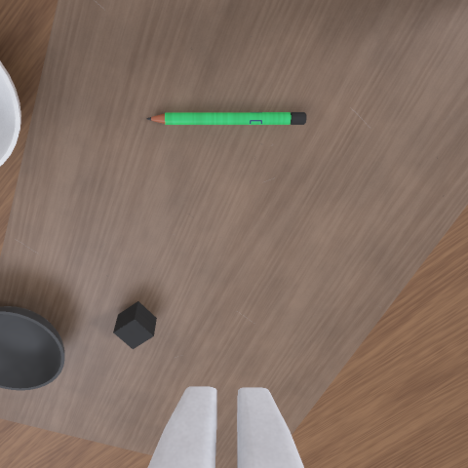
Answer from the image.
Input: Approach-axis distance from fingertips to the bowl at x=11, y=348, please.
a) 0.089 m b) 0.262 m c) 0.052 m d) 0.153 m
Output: b
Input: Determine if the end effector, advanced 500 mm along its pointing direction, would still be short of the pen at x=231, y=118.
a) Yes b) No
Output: b
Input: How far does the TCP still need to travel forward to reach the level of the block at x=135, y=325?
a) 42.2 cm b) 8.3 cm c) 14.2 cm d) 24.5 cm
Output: d
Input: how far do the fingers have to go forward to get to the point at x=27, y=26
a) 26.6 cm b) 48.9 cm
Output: a
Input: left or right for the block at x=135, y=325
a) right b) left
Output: b
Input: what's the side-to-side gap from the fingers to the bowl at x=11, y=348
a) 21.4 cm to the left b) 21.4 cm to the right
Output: a
